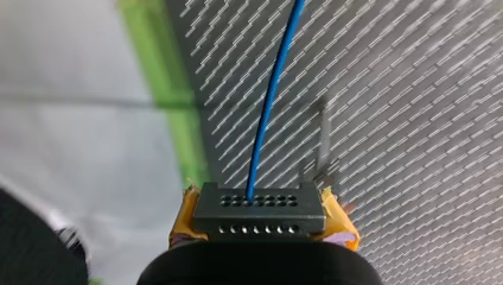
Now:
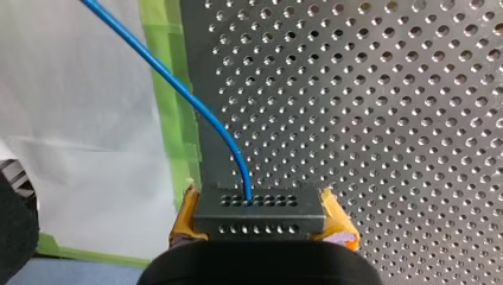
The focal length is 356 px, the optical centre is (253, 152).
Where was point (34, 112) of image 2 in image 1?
[89, 202]
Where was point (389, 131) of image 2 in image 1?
hidden
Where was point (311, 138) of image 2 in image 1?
hidden
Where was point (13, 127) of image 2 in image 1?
[70, 210]
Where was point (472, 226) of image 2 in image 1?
out of view
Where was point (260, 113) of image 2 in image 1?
hidden
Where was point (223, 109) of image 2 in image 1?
hidden
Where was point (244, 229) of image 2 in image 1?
moved
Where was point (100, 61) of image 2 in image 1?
[143, 178]
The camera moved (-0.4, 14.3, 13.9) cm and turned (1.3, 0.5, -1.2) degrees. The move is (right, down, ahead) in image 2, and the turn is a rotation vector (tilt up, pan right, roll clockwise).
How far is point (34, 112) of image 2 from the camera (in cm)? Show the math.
Match in image 1: (89, 202)
Lens distortion: small
Corrected for the turn = (89, 202) rotated by (-1.3, -0.5, 1.2) degrees = (84, 207)
Shift in y = 207 − 112 = 95 px
Pixels from centre = 207 − 152 = 55 px
Depth = (focal length × move down − pixels from centre × move ahead) / shift = (356 × 14.3 − 55 × 13.9) / 95 = (5090.8 − 764.5) / 95 = 4326.3 / 95 = 45.5 cm
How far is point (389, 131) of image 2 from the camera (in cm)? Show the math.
Match in image 1: hidden, so can't triangulate
Depth ≈ 34.2 cm
